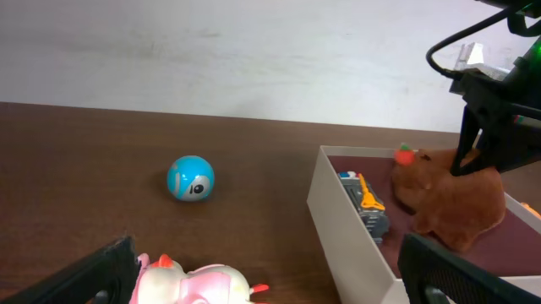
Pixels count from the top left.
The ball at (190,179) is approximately 0.058m in width.
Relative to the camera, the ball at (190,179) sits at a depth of 0.330m.
